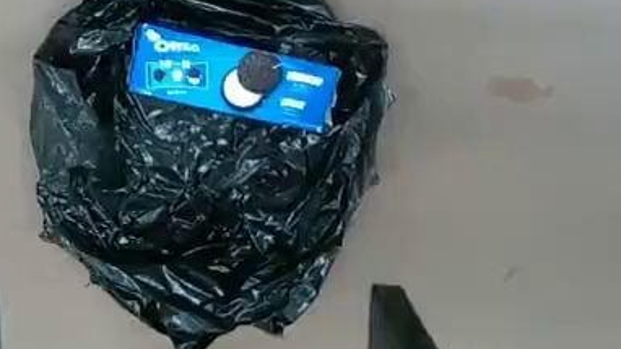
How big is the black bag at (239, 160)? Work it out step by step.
Physical size ≈ 33.0 cm
Endpoints: (72, 11), (338, 249)
Apparent size = sqrt((338 - 72)^2 + (249 - 11)^2) = 357 px
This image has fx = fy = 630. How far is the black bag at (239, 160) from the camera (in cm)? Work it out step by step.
Distance = focal length * physical size / apparent size = 630 * 33.0 / 357 = 58.2 cm
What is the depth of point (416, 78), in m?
0.617
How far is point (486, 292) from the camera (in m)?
0.677
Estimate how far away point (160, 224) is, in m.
0.634
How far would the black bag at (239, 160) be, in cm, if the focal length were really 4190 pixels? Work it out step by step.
Distance = focal length * physical size / apparent size = 4190 * 33.0 / 357 = 387.3 cm
